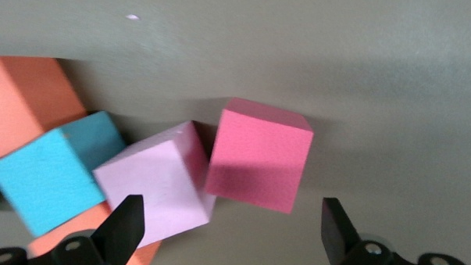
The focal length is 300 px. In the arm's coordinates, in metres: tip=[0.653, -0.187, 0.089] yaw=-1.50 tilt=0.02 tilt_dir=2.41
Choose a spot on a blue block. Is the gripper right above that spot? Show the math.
Blue block: pixel (51, 173)
Where the gripper would land: (237, 186)
Error right in the picture ~ -0.127 m
Error up in the picture ~ 0.010 m
Picture right, in the arm's axes = (cos(yaw), sin(yaw)) = (cos(-1.50), sin(-1.50)) = (0.071, -0.997)
Picture up, in the arm's axes = (-sin(yaw), cos(yaw)) = (0.997, 0.071)
Move = error right * picture right + error up * picture up = -0.127 * (0.071, -0.997) + 0.010 * (0.997, 0.071) = (0.001, 0.127) m
New position = tip + move = (0.653, -0.187) + (0.001, 0.127) = (0.654, -0.060) m
Distance to move = sqrt(0.001**2 + 0.127**2) = 0.127 m
Lined up (within 0.02 m)? 0.127 >= 0.02, so no
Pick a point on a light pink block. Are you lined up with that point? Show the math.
Light pink block: pixel (156, 181)
Where the gripper would land: (237, 186)
Error right in the picture ~ -0.055 m
Error up in the picture ~ 0.004 m
Picture right, in the arm's axes = (cos(yaw), sin(yaw)) = (cos(-1.50), sin(-1.50)) = (0.071, -0.997)
Picture up, in the arm's axes = (-sin(yaw), cos(yaw)) = (0.997, 0.071)
Move = error right * picture right + error up * picture up = -0.055 * (0.071, -0.997) + 0.004 * (0.997, 0.071) = (0.000, 0.055) m
New position = tip + move = (0.653, -0.187) + (0.000, 0.055) = (0.653, -0.132) m
Distance to move = sqrt(0.000**2 + 0.055**2) = 0.055 m
Lined up (within 0.02 m)? 0.055 >= 0.02, so no
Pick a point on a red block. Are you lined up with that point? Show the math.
Red block: pixel (262, 154)
Where the gripper would land: (237, 186)
Error right in the picture ~ 0.017 m
Error up in the picture ~ 0.022 m
Picture right, in the arm's axes = (cos(yaw), sin(yaw)) = (cos(-1.50), sin(-1.50)) = (0.071, -0.997)
Picture up, in the arm's axes = (-sin(yaw), cos(yaw)) = (0.997, 0.071)
Move = error right * picture right + error up * picture up = 0.017 * (0.071, -0.997) + 0.022 * (0.997, 0.071) = (0.023, -0.015) m
New position = tip + move = (0.653, -0.187) + (0.023, -0.015) = (0.676, -0.202) m
Distance to move = sqrt(0.023**2 + (-0.015)**2) = 0.027 m
Lined up (within 0.02 m)? 0.027 >= 0.02, so no
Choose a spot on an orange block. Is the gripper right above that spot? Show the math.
Orange block: pixel (31, 99)
Where the gripper would land: (237, 186)
Error right in the picture ~ -0.142 m
Error up in the picture ~ 0.060 m
Picture right, in the arm's axes = (cos(yaw), sin(yaw)) = (cos(-1.50), sin(-1.50)) = (0.071, -0.997)
Picture up, in the arm's axes = (-sin(yaw), cos(yaw)) = (0.997, 0.071)
Move = error right * picture right + error up * picture up = -0.142 * (0.071, -0.997) + 0.060 * (0.997, 0.071) = (0.050, 0.146) m
New position = tip + move = (0.653, -0.187) + (0.050, 0.146) = (0.703, -0.041) m
Distance to move = sqrt(0.050**2 + 0.146**2) = 0.154 m
Lined up (within 0.02 m)? 0.154 >= 0.02, so no
